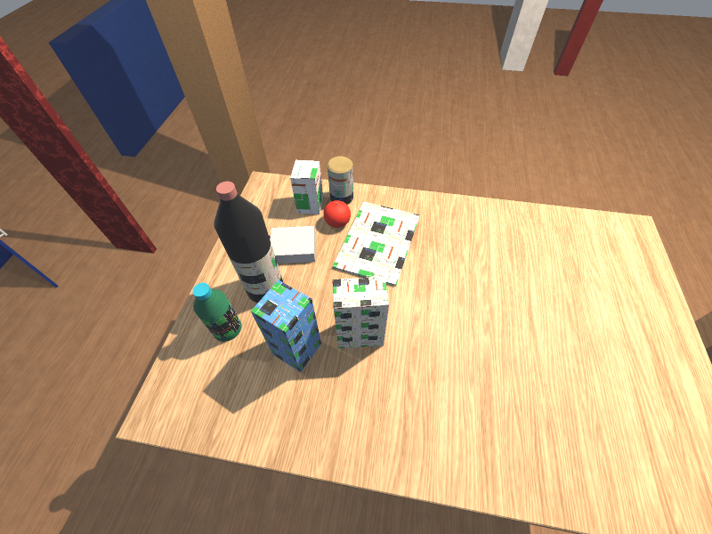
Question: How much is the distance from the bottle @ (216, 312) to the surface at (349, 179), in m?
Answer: 0.474

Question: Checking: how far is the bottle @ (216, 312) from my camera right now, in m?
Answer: 0.687

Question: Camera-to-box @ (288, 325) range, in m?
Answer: 0.586

